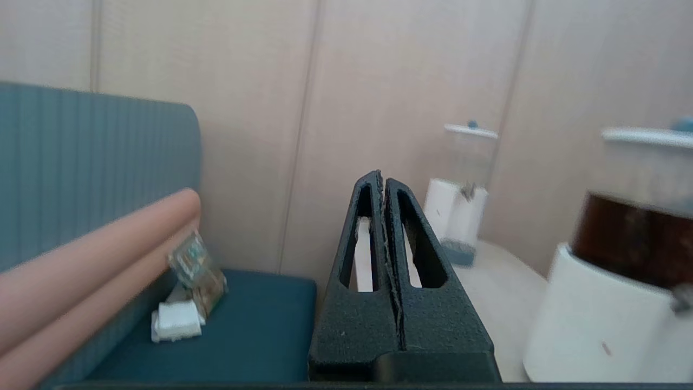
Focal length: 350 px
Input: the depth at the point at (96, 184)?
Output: 74.1 cm.
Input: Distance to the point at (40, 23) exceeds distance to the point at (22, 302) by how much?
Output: 59.8 cm.
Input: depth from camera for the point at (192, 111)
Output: 121.2 cm.
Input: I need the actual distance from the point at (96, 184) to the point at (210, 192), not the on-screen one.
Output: 67.4 cm.
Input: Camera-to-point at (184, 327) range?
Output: 99.2 cm.
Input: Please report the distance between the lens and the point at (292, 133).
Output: 139.0 cm.
